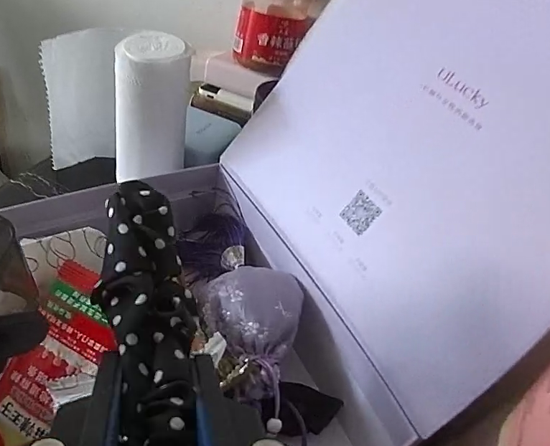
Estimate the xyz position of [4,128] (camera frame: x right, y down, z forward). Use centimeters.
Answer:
(-55.6, -21.2, 78.9)

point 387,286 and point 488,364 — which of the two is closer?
point 488,364

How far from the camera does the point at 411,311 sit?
212 mm

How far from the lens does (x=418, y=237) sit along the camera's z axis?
0.218 m

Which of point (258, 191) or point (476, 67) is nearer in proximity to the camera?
point (476, 67)

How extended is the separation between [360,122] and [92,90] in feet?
0.684

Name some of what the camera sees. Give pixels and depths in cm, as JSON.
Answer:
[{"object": "black dotted scrunchie", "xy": [146, 299], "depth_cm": 11.2}, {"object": "purple pouch", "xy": [253, 320], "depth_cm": 22.7}]

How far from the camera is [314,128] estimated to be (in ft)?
0.891

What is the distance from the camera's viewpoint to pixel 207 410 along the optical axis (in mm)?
88

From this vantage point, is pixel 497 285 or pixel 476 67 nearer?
pixel 497 285

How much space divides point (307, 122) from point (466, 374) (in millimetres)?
173

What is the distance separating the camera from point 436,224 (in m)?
0.214

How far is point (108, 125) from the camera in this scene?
35.5 cm

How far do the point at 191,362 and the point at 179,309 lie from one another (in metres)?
0.016

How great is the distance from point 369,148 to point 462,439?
0.527 feet

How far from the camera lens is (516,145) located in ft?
0.643

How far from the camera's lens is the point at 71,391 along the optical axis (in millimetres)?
172

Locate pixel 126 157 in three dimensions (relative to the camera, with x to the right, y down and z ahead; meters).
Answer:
(-0.109, -0.050, 0.315)
